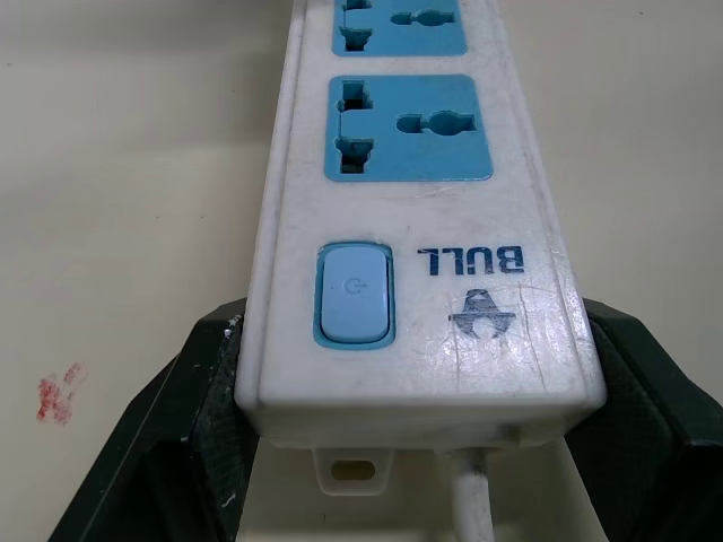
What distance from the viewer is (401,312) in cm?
7.2

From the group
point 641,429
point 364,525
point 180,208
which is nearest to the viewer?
point 641,429

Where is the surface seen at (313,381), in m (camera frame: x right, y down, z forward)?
(-0.007, 0.016, 0.067)

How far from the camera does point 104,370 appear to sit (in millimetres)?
104

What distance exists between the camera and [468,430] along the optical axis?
0.231ft

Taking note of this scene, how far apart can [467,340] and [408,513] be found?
41 millimetres

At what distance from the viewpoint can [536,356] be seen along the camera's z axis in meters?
0.068

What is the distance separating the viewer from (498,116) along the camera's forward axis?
9.3 cm

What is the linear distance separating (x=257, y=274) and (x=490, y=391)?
0.140 feet

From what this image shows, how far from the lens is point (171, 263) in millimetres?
115

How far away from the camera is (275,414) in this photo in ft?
0.224

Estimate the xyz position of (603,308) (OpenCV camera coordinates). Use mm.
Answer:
(42, 6, 77)

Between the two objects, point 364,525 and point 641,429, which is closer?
point 641,429

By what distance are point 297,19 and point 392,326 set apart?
3.59 inches

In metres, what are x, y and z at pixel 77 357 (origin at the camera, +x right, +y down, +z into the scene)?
(-0.068, 0.020, 0.105)

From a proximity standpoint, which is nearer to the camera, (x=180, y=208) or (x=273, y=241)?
(x=273, y=241)

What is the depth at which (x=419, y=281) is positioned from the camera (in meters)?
0.074

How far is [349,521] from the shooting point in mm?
85

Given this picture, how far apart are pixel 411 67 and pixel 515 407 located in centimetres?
7.8

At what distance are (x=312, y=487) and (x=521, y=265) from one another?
0.058 m

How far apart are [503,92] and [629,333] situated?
0.058 metres

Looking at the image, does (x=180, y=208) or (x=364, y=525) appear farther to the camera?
(x=180, y=208)

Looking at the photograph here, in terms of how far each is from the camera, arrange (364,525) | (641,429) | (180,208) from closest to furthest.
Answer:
(641,429) < (364,525) < (180,208)
